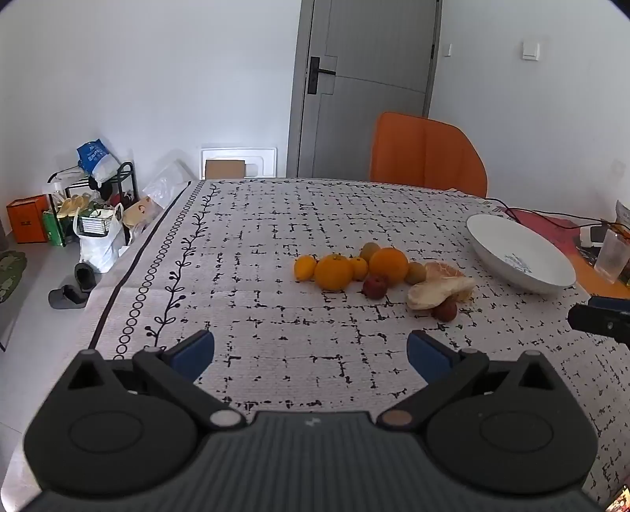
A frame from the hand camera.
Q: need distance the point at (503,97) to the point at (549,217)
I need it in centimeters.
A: Roughly 72.0 centimeters
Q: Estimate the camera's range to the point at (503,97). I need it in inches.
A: Roughly 38.5 inches
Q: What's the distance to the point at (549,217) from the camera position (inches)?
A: Roughly 26.1 inches
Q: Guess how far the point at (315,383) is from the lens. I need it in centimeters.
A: Roughly 20.4 centimeters
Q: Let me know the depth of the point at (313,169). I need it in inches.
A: Roughly 69.6 inches
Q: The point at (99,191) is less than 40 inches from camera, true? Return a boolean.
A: False
